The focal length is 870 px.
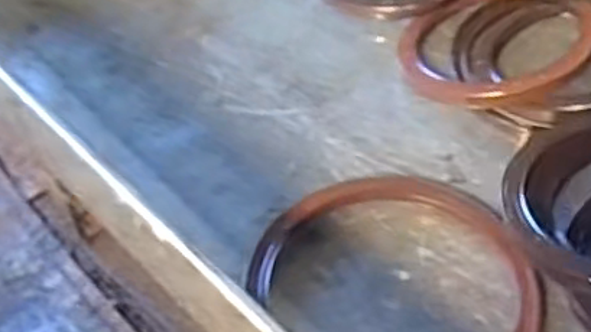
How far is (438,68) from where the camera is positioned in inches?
26.36

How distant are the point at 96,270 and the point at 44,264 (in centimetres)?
5.7

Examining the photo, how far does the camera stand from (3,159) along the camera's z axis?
0.827 metres

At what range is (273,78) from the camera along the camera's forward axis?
68.9cm

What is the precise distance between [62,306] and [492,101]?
15.43 inches

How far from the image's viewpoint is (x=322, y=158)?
64.2 centimetres

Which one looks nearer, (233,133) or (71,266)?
(233,133)

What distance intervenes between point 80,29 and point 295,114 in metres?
0.196

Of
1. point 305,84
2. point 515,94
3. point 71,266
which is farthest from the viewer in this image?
point 71,266

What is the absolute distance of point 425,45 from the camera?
0.697m

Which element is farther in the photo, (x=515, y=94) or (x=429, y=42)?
(x=429, y=42)

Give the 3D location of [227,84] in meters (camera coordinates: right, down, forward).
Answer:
(-0.052, -0.064, 0.687)

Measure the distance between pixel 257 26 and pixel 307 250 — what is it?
223 millimetres

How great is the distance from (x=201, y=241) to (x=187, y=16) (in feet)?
0.771

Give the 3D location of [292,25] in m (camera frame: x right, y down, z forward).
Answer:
(-0.002, -0.117, 0.725)

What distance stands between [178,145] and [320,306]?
171mm

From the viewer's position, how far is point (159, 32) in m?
0.724

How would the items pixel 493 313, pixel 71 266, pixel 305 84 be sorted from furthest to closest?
pixel 71 266 → pixel 305 84 → pixel 493 313

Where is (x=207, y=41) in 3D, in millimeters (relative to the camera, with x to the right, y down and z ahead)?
(-71, -102, 718)

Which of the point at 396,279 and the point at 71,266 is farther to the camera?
the point at 71,266

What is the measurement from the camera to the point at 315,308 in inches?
21.76

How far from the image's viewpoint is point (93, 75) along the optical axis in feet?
2.238

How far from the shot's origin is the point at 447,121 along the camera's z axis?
651 mm
